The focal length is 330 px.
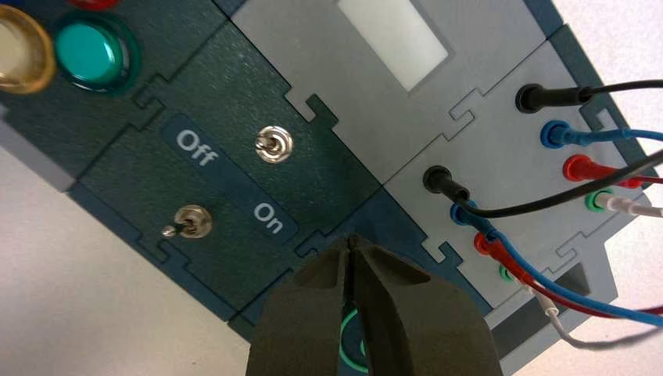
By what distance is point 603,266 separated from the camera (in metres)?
0.18

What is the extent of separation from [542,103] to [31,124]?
8.67 inches

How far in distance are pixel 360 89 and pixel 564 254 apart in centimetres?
14.2

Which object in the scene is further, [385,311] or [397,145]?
[397,145]

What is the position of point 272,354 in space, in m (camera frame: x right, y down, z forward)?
(-0.011, 0.034, 0.069)

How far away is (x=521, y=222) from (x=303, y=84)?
0.426 ft

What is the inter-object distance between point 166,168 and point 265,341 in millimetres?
108

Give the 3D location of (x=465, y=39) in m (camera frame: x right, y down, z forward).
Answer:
(0.061, -0.066, 0.145)

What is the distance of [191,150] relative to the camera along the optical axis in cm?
14.9

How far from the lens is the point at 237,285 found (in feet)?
0.55

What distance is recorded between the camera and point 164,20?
0.438 ft

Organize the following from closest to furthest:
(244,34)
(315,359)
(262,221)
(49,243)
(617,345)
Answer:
(315,359) < (244,34) < (262,221) < (49,243) < (617,345)

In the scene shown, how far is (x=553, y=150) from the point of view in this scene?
0.529 feet

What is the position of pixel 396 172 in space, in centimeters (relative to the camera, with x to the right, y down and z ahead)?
(3.4, -0.8, 15.9)

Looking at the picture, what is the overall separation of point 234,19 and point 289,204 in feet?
0.27

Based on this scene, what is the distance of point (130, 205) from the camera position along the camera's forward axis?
0.15 metres

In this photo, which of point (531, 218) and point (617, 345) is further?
point (617, 345)

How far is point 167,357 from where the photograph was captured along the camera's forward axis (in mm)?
280

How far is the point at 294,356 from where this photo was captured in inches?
2.73

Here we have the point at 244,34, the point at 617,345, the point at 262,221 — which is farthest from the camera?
the point at 617,345

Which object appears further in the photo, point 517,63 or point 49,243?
point 49,243

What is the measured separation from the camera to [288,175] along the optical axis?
0.15m

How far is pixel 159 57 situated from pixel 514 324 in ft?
0.74
